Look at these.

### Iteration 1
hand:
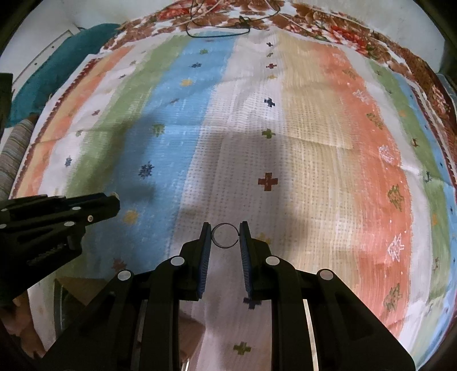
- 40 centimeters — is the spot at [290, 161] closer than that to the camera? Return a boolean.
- True

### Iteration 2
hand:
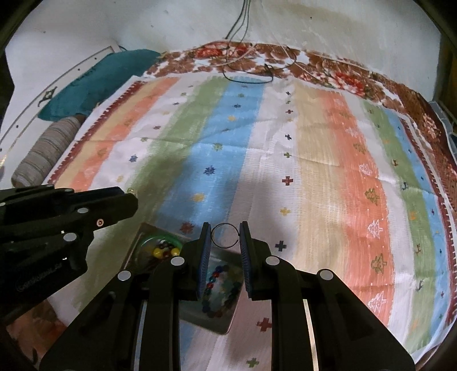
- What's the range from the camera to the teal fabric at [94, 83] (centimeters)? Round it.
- 52 centimeters.
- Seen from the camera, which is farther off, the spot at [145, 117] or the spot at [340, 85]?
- The spot at [340, 85].
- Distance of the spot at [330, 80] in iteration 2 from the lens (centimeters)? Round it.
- 54 centimeters.

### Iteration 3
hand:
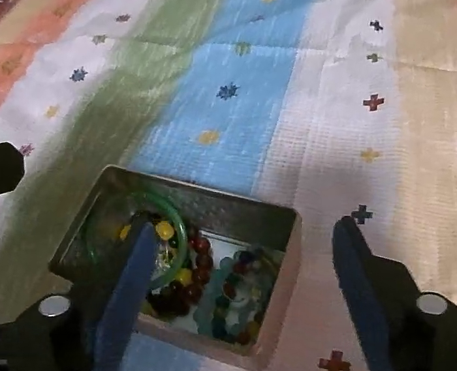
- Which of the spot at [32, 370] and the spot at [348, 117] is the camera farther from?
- The spot at [348, 117].
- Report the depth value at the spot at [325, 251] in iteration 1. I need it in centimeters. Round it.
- 15 centimeters.
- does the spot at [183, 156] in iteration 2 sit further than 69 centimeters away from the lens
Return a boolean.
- False
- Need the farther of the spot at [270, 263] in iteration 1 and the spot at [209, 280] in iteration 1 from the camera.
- The spot at [209, 280] in iteration 1.
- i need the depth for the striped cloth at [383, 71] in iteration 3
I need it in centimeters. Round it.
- 36 centimeters.
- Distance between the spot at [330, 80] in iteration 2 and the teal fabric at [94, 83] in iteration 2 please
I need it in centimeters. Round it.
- 103 centimeters.
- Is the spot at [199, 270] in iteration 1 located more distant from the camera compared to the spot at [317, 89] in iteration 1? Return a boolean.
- False
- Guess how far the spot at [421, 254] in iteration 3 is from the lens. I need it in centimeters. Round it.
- 27 centimeters.
